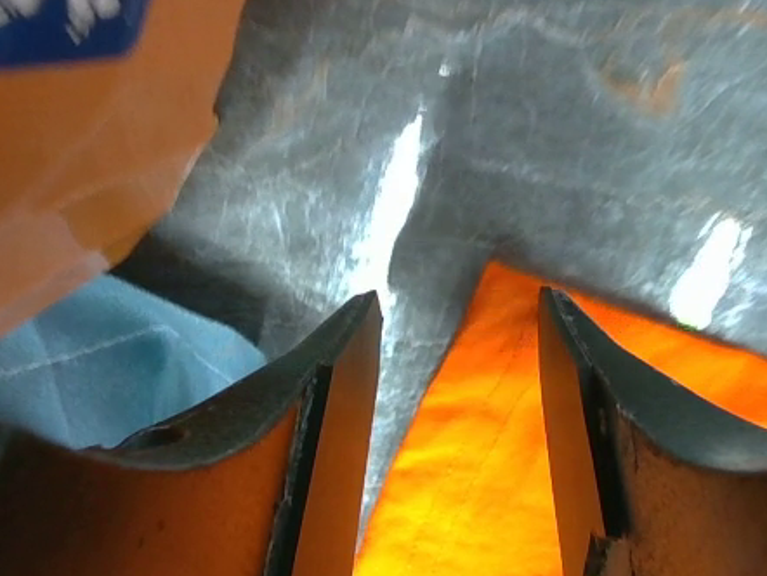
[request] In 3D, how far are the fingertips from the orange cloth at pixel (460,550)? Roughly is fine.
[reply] Approx. 7 cm.
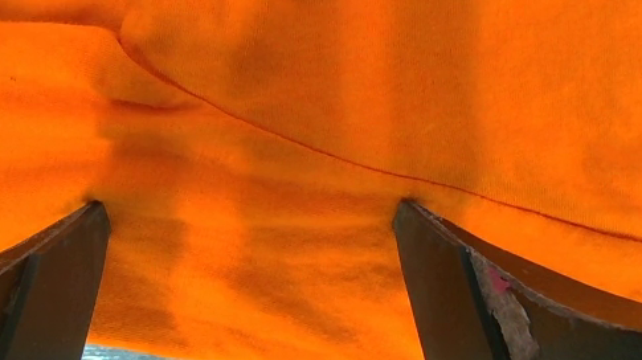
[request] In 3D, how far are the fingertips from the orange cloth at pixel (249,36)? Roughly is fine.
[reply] Approx. 5 cm.
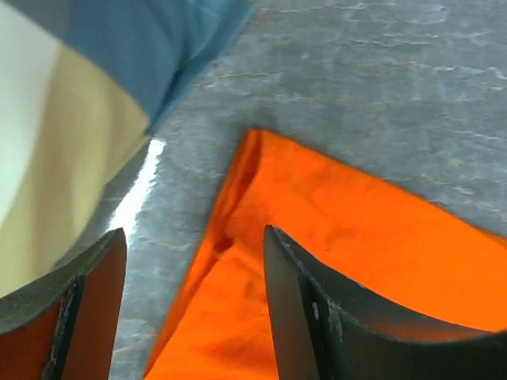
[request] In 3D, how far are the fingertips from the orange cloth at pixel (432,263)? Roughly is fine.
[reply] Approx. 22 cm.
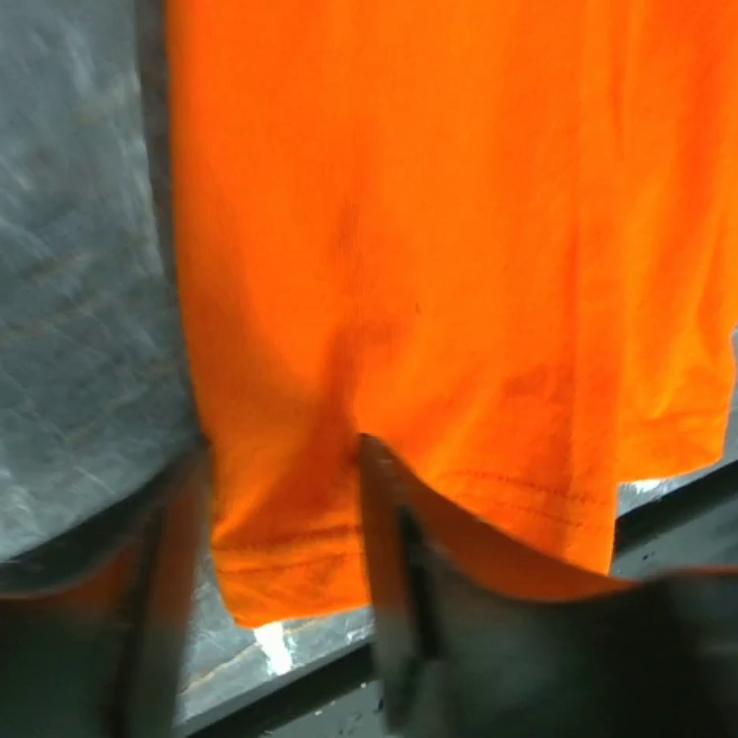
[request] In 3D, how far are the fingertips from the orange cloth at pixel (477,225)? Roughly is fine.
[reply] Approx. 7 cm.
